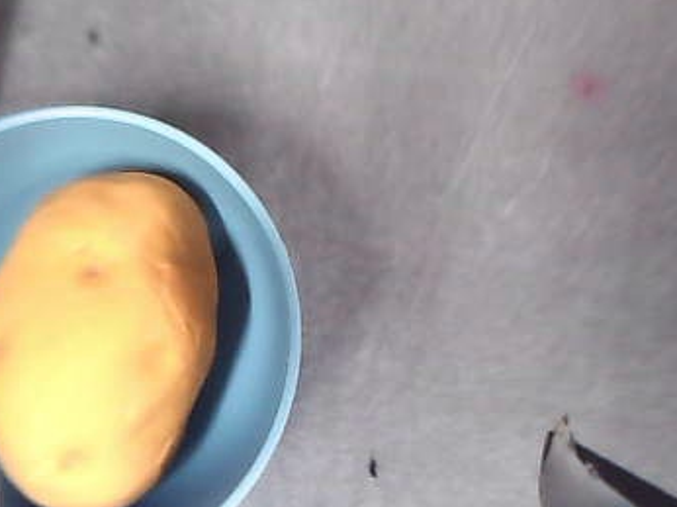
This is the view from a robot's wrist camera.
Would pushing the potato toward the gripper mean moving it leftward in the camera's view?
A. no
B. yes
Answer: A
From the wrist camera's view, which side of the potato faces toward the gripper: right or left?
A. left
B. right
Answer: B
